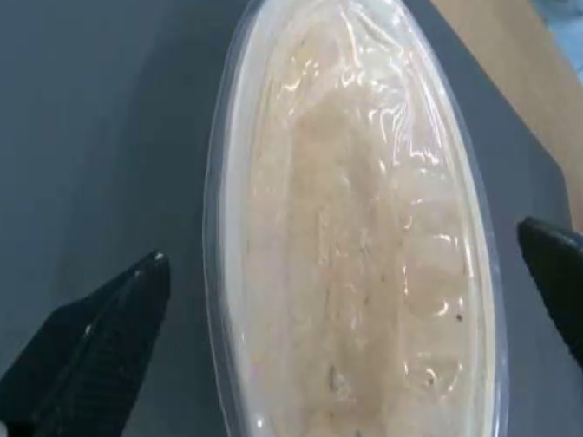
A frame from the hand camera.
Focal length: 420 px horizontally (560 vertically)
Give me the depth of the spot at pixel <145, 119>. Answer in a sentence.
The spot at pixel <145, 119> is at a depth of 17.7 centimetres.

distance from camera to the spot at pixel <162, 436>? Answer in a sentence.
The range from the camera to the spot at pixel <162, 436> is 15.2 centimetres.

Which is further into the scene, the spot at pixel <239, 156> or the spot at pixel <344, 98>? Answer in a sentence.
Ranking the spot at pixel <239, 156> and the spot at pixel <344, 98> by depth, the farther comes out as the spot at pixel <344, 98>.

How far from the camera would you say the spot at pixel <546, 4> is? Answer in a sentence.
The spot at pixel <546, 4> lies at roughly 95.5 centimetres from the camera.

